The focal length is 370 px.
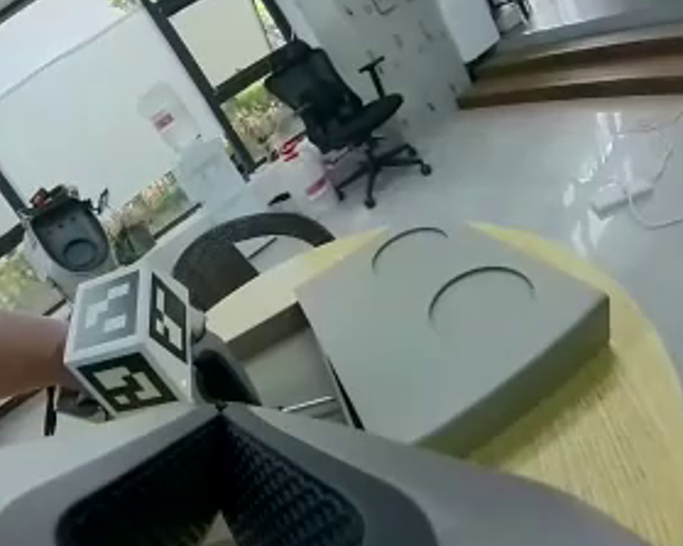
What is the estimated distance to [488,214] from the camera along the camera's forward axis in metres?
1.741

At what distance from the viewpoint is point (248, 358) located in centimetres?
44.0

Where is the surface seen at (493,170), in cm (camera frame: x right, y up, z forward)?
(84.3, 53.5, 201.1)

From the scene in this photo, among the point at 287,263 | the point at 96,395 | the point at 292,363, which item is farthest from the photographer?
the point at 287,263

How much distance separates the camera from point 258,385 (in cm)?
40.1

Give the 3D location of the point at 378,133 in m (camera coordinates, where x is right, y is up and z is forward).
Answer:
(0.291, 0.982, 2.592)

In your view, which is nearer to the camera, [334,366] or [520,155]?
[334,366]

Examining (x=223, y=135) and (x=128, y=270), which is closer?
(x=128, y=270)

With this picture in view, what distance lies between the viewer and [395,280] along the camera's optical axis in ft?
1.200

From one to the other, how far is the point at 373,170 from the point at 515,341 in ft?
7.302

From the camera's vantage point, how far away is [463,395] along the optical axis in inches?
9.54

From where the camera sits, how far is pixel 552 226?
1.493 metres

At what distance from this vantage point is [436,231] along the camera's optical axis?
0.393 m

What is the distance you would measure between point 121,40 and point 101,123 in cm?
67.0

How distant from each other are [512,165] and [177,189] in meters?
2.279

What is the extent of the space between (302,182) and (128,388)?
2.236m

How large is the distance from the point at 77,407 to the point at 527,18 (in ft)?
14.582

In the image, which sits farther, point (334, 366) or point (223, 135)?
point (223, 135)

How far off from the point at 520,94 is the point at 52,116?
336.2cm

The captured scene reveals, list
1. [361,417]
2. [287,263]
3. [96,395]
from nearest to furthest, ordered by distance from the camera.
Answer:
[96,395] < [361,417] < [287,263]

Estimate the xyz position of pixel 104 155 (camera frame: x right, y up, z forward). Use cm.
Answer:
(-171.4, 86.0, 224.0)

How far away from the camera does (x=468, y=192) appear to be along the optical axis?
1946 mm

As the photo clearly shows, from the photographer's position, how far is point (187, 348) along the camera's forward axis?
0.803 feet
